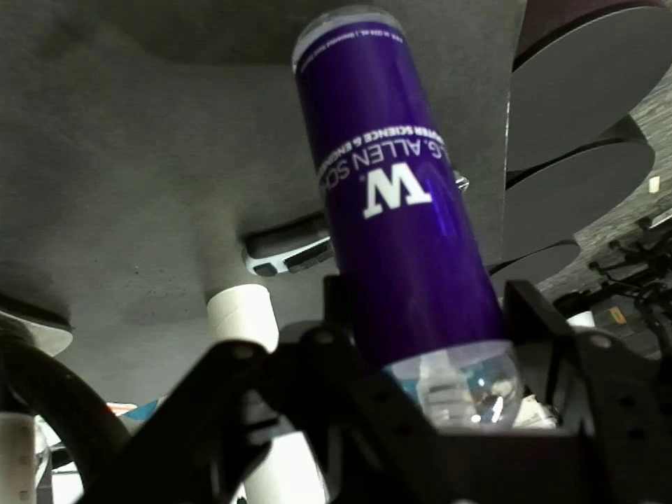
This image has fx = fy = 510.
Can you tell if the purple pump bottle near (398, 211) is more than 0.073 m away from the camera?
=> yes
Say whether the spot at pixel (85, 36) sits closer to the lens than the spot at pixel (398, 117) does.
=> no
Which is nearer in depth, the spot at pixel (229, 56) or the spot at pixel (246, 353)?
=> The spot at pixel (246, 353) is closer to the camera.
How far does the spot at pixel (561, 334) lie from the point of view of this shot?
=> The spot at pixel (561, 334) sits about 0.129 m away.
